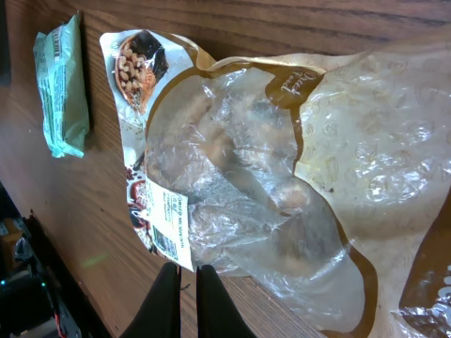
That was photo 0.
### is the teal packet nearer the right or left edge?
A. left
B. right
A

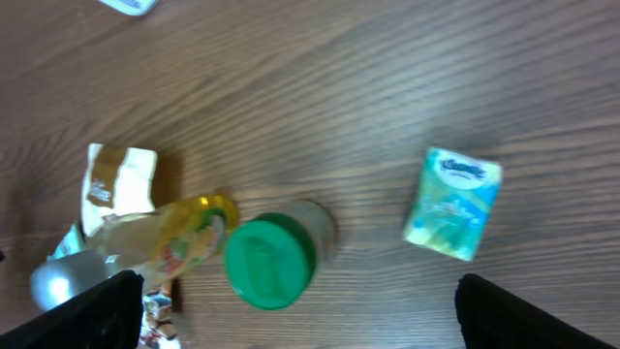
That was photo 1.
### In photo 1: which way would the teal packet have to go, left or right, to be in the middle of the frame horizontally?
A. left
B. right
A

